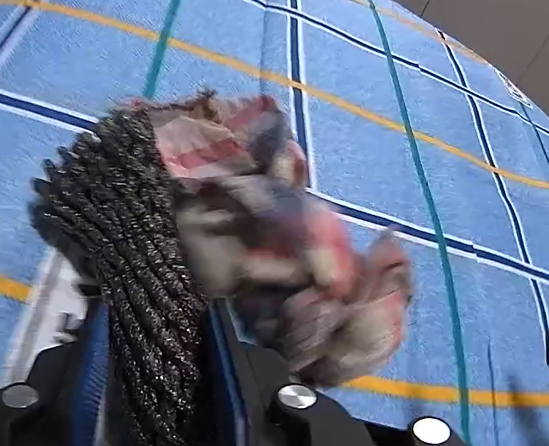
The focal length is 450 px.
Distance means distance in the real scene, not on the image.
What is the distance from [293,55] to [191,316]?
20.1cm

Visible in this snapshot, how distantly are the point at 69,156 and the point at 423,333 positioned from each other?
15.7 cm

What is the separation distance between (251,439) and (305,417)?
1.0cm

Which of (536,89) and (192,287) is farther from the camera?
(536,89)

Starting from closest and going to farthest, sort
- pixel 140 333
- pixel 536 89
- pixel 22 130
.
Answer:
pixel 140 333 → pixel 22 130 → pixel 536 89

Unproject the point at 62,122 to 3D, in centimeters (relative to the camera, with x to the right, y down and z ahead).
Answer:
(-8.7, -4.2, 16.9)

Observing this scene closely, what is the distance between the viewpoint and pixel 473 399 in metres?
0.174

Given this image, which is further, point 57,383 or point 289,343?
point 289,343

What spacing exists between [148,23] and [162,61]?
0.111ft

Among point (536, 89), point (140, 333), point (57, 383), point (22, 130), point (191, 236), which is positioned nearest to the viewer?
point (57, 383)

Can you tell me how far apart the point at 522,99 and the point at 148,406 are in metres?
0.420

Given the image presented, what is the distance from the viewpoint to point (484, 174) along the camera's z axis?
0.278 m

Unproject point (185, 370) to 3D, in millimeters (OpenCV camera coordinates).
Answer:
(-21, 37, 106)

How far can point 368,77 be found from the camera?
0.287 meters

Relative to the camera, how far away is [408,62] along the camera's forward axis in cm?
32.2

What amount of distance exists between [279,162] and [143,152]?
0.048 metres

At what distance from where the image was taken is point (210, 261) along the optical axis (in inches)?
5.05

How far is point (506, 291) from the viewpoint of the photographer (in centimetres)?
22.2

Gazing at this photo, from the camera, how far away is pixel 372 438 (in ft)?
0.259

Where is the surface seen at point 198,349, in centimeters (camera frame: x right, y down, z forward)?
(-1.8, 3.2, 11.0)

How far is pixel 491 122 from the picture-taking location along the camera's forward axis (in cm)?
32.3

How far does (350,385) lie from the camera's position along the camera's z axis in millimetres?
156
